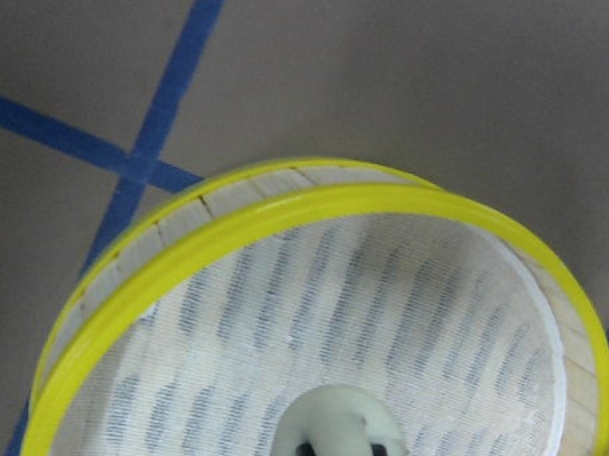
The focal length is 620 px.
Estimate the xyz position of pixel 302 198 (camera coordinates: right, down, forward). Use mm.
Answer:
(-1, -9, 185)

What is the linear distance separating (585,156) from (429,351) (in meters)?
0.115

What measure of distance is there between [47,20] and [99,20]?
0.056 feet

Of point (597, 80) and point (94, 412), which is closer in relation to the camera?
point (94, 412)

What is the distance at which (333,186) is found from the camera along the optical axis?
0.191 meters

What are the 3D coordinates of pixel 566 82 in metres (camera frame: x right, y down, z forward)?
(0.112, -0.062, 0.268)

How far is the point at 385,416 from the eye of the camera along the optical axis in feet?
0.550

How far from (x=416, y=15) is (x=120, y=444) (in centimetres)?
19.5

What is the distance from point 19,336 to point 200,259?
0.103m

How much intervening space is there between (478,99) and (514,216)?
0.056 metres

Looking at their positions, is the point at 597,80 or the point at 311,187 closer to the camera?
the point at 311,187

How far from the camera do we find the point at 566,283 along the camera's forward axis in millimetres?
221

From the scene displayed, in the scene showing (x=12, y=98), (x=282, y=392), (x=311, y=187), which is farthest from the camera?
(x=282, y=392)

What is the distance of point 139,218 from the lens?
23.4cm

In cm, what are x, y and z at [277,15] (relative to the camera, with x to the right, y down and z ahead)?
(-1.0, -7.8, 23.0)

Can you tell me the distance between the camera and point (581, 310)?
0.227 m

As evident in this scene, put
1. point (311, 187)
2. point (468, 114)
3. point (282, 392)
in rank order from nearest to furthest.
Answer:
point (311, 187) → point (282, 392) → point (468, 114)

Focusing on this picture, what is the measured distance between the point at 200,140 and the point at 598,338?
0.165 metres

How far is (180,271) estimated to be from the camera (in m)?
0.177

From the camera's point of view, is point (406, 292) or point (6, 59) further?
point (406, 292)

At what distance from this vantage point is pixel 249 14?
22.8 centimetres

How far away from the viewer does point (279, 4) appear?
0.754ft

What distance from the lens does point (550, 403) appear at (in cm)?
25.6
